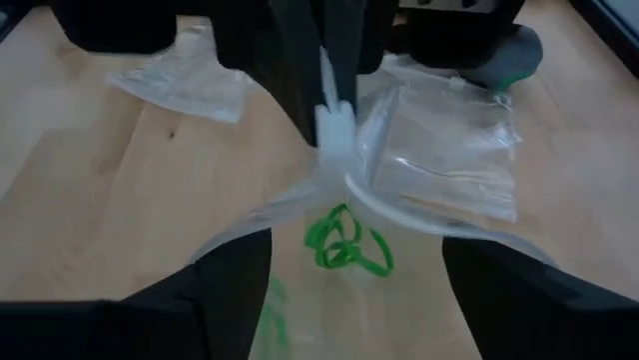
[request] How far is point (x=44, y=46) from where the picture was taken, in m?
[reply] About 0.382m
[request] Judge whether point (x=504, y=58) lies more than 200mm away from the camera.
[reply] Yes
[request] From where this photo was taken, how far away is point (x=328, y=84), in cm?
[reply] About 8.2cm
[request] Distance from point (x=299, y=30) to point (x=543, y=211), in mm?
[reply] About 253mm
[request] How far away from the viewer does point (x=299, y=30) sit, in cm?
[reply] About 8.9cm
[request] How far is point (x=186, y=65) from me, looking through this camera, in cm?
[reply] About 35.2cm
